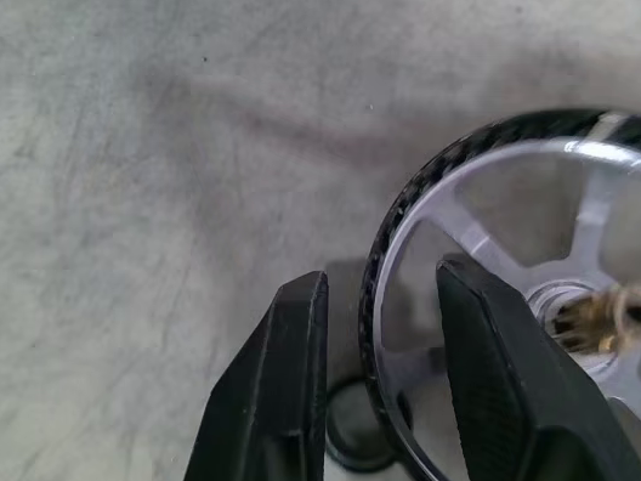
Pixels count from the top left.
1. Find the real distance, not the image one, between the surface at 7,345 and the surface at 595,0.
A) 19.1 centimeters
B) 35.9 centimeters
A
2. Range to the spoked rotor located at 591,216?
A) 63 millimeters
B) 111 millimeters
B
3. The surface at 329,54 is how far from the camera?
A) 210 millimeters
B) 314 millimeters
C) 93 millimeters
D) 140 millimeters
D
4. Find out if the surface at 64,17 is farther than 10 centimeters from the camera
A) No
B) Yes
B
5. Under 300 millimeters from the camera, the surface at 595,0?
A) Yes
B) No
A
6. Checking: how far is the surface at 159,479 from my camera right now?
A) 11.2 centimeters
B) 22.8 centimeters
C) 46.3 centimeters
A
